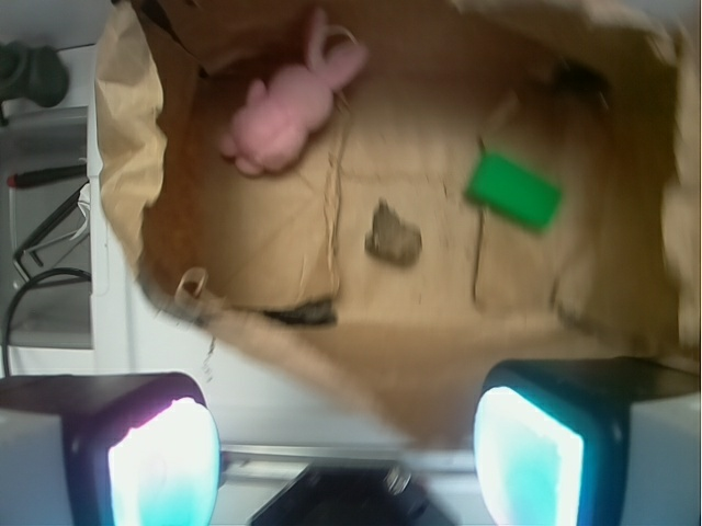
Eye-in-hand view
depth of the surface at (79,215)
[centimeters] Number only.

27

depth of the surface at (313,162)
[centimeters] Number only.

27

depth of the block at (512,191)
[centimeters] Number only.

26

